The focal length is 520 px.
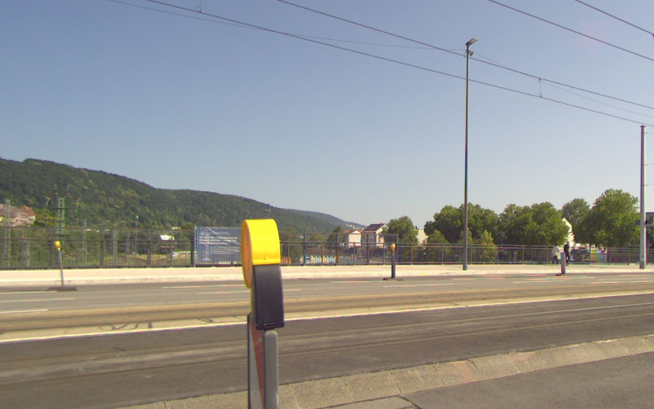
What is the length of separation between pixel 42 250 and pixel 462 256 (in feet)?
66.7

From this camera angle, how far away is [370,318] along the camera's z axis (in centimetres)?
773

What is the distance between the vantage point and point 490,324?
23.4 feet

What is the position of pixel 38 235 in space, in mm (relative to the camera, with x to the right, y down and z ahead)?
(-12476, 1369, 24013)

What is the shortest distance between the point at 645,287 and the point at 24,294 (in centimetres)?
1630

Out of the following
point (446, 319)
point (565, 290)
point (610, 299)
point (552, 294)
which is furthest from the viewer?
point (565, 290)

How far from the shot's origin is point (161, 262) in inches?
1030

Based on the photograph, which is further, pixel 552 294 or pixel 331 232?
pixel 331 232

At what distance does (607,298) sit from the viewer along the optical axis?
10284 millimetres

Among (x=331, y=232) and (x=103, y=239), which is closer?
(x=103, y=239)

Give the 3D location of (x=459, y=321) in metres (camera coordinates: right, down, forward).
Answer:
(1.98, 1.68, 7.45)

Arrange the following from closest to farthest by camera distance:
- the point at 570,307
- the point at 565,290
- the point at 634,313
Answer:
the point at 634,313, the point at 570,307, the point at 565,290

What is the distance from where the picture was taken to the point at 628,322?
24.0ft

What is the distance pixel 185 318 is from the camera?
779 cm

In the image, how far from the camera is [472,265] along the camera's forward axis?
28171 millimetres

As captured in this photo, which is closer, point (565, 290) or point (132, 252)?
point (565, 290)

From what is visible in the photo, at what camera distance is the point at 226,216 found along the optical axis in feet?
4.60

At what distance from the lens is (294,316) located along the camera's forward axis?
310 inches

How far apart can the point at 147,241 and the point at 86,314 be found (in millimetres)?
18048

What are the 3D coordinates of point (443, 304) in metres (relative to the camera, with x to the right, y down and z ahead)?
(2.14, 1.75, 9.24)

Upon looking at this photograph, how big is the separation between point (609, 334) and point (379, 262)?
23515mm

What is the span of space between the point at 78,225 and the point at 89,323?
752 inches

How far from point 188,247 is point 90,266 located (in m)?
4.54
